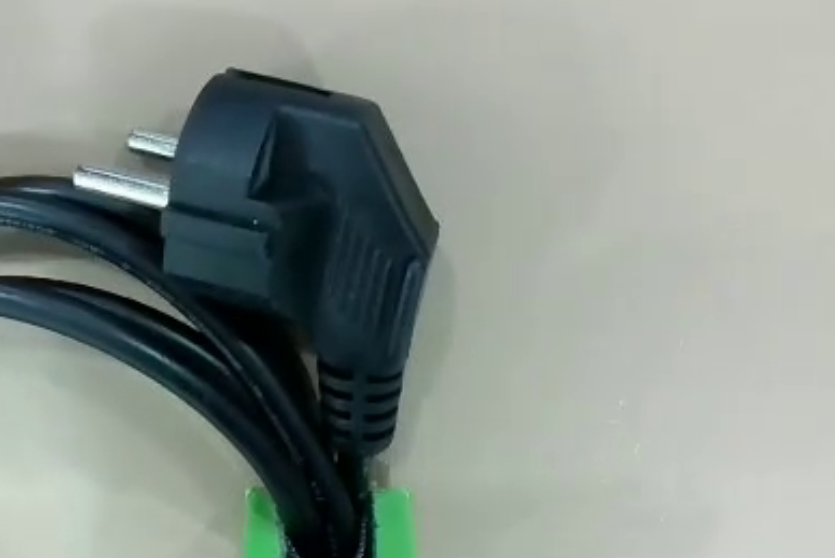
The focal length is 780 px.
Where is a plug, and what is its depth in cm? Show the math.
Pixel: (280, 214)
Edge pixels: (238, 302), (397, 142)
Size in the image = √((397 - 238)² + (302 - 142)²) = 226 px
Real size ≈ 3.5 cm
Distance from the camera = focal length × real size / size in the image = 780 × 3.5 / 226 = 12.1 cm
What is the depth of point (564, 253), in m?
0.137
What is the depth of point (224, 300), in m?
0.126
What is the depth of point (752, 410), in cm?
14.8
